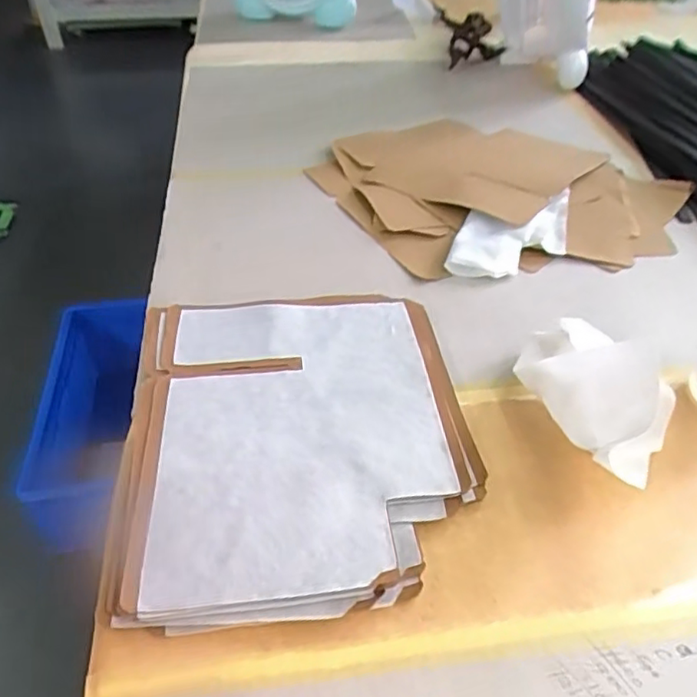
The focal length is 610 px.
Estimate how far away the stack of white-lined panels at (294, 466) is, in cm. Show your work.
Edges: (119, 471), (486, 471)
Actual size ≈ 24.2 cm
Size in pixels = 486 − 119 = 367 px
Depth = focal length × actual size / size in pixels = 610 × 24.2 / 367 = 40.2 cm
